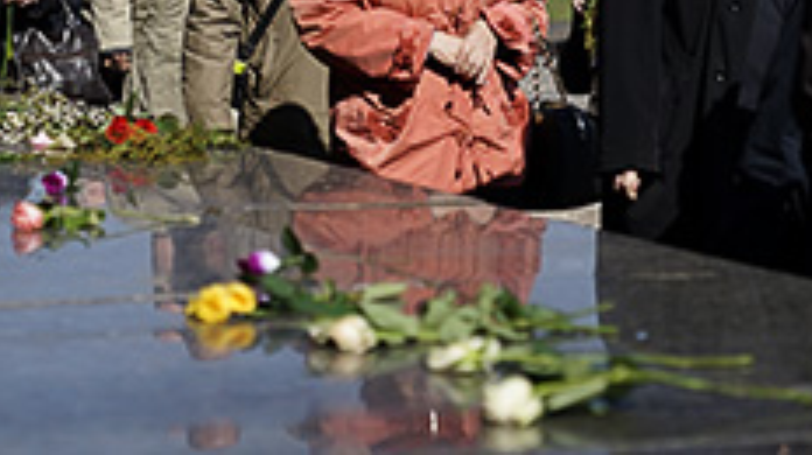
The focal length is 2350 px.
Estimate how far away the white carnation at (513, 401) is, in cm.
334.4
